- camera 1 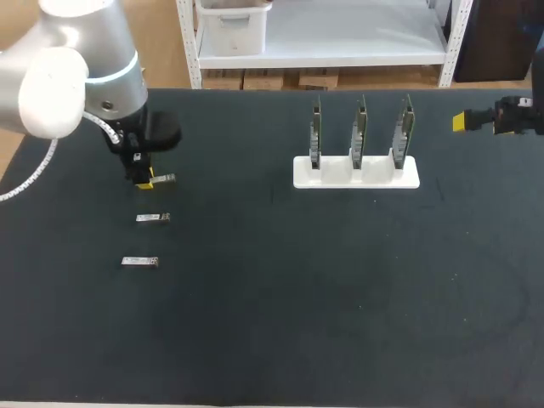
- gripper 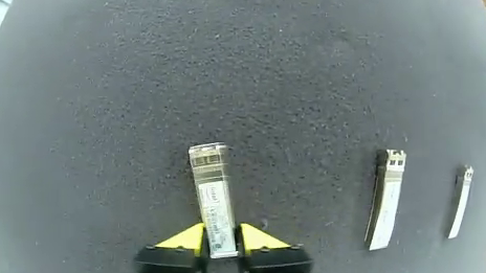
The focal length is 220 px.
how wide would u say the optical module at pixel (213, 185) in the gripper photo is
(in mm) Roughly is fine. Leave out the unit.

15

